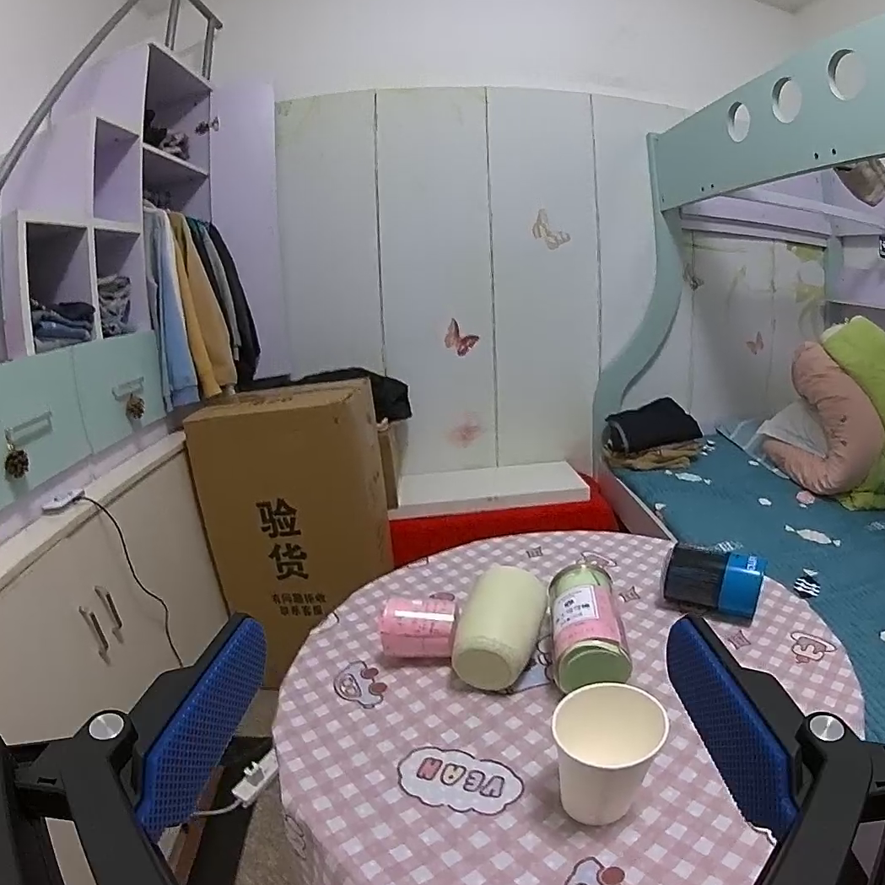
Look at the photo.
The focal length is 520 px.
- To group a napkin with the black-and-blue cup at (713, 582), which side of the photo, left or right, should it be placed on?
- right
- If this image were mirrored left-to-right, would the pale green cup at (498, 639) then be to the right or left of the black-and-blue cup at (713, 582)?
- right
